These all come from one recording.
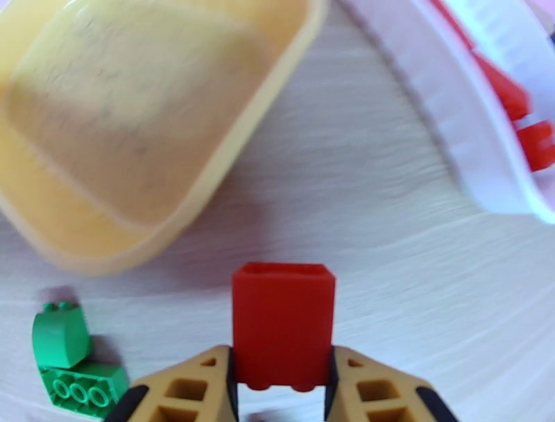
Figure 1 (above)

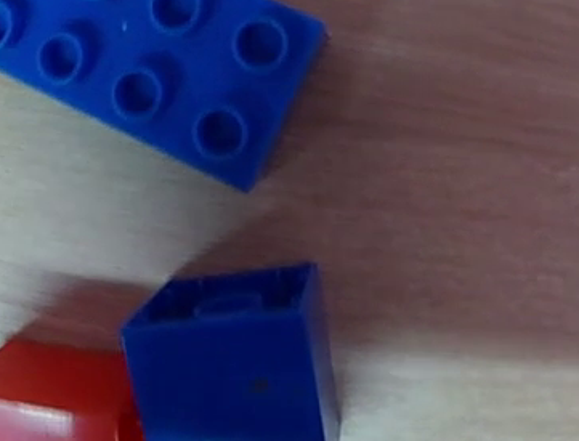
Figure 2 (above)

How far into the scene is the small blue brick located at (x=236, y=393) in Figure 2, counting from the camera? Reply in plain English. The depth of the small blue brick located at (x=236, y=393) in Figure 2 is 10.9 centimeters.
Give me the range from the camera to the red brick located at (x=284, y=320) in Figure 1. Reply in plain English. The depth at the red brick located at (x=284, y=320) in Figure 1 is 8.4 centimeters.
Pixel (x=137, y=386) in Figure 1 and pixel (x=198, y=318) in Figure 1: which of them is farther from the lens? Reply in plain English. Measured from the camera, the farther of pixel (x=137, y=386) in Figure 1 and pixel (x=198, y=318) in Figure 1 is pixel (x=198, y=318) in Figure 1.
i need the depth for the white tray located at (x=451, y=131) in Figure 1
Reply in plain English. From where the picture was taken, the white tray located at (x=451, y=131) in Figure 1 is about 13.8 centimeters away.
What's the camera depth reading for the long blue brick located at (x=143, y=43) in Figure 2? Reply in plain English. Seen from the camera, the long blue brick located at (x=143, y=43) in Figure 2 lies at a depth of 11.2 centimeters.
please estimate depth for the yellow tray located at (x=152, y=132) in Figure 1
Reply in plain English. The camera sees the yellow tray located at (x=152, y=132) in Figure 1 at a depth of 14.3 centimeters.
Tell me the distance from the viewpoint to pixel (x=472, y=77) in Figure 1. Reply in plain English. The depth of pixel (x=472, y=77) in Figure 1 is 9.5 centimeters.
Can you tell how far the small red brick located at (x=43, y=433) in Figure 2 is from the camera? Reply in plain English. Measured from the camera, the small red brick located at (x=43, y=433) in Figure 2 is 11.6 centimeters away.
